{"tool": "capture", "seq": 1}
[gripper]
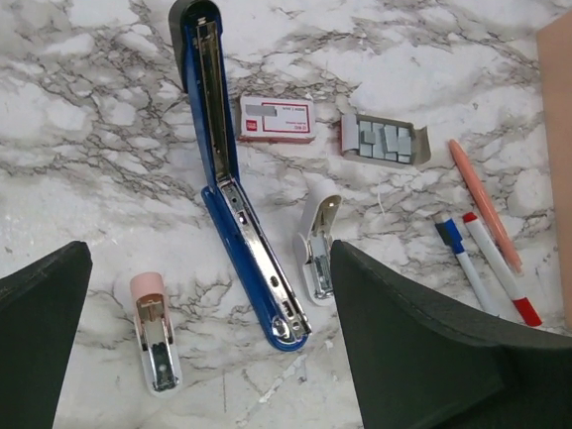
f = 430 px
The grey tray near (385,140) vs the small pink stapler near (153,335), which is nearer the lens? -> the small pink stapler
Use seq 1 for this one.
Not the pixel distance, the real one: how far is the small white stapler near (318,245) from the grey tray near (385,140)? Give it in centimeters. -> 12.7 cm
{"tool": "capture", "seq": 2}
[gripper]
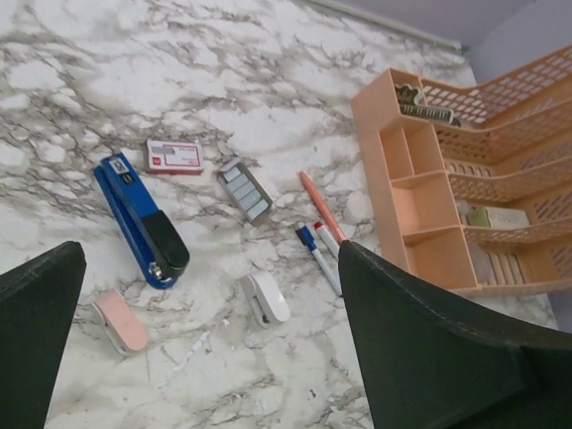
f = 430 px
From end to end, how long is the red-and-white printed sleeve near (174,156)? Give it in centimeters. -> 6.8 cm
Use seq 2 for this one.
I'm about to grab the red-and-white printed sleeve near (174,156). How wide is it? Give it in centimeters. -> 3.9 cm
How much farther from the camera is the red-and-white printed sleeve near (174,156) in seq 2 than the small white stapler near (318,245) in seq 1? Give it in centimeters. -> 14.8 cm
